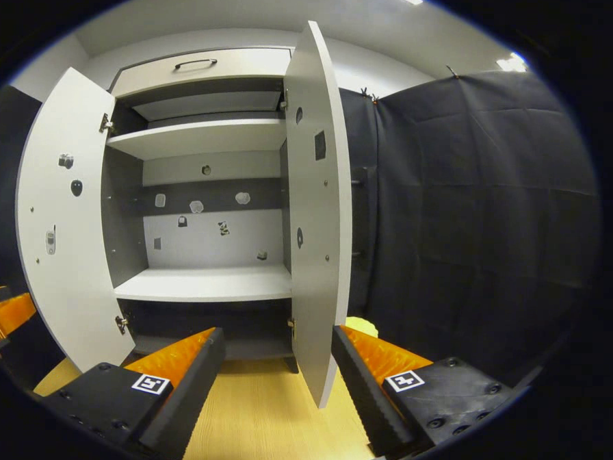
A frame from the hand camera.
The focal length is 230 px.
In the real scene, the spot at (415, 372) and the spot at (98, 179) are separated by 640 mm, point to point.
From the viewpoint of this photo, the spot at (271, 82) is 460 mm away.
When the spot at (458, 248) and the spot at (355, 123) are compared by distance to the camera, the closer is the spot at (458, 248).
